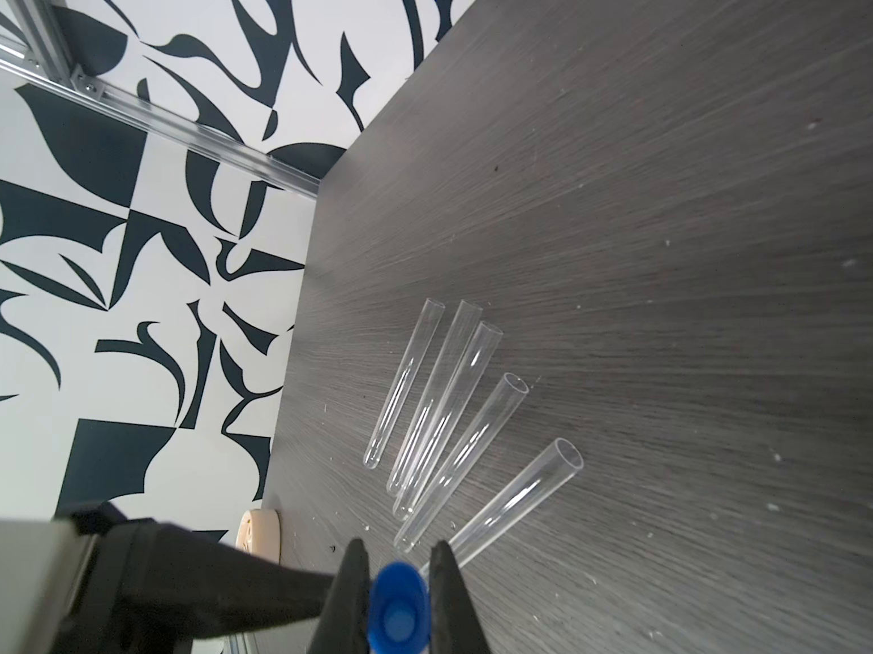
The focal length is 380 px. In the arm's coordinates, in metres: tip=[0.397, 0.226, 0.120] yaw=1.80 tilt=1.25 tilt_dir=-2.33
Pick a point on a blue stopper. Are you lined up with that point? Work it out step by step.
Blue stopper: pixel (397, 611)
Going straight down, the gripper lands at: (649, 554)
Offset right in the picture ~ 0.006 m, after correcting for the viewing angle (in raw pixels, the point is left of the landing spot)
Offset up in the picture ~ -0.010 m
Picture right, in the arm's axes = (cos(yaw), sin(yaw)) = (cos(1.80), sin(1.80)) = (-0.227, 0.974)
Picture up, in the arm's axes = (-sin(yaw), cos(yaw)) = (-0.974, -0.227)
Move = offset right * picture right + offset up * picture up = 0.006 * (-0.227, 0.974) + (-0.010) * (-0.974, -0.227) = (0.008, 0.008) m
Target = tip + move = (0.397, 0.226) + (0.008, 0.008) = (0.405, 0.234) m
Distance to move = sqrt(0.008**2 + 0.008**2) = 0.011 m
Lined up (within 0.02 m)? 0.011 < 0.02, so yes
